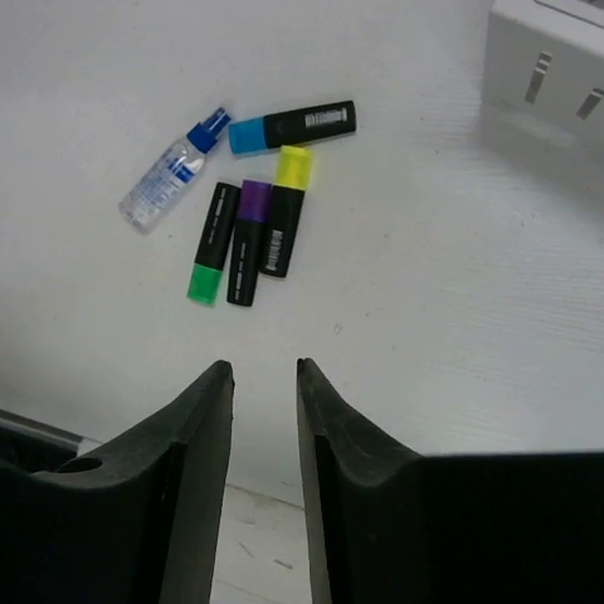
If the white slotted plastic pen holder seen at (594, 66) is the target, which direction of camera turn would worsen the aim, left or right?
left
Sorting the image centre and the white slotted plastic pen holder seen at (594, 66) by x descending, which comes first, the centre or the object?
the object
